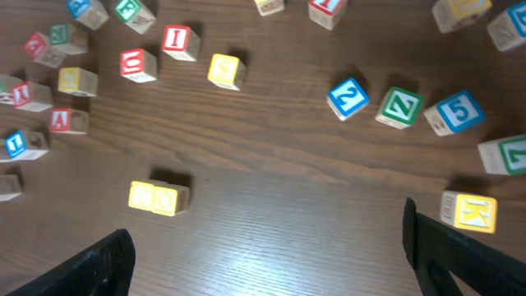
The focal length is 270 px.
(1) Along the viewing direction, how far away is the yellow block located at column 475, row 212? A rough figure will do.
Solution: 0.23 meters.
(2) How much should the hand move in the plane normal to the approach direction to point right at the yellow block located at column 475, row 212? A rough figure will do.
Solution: Right: 0.19 meters / down: 0.08 meters.
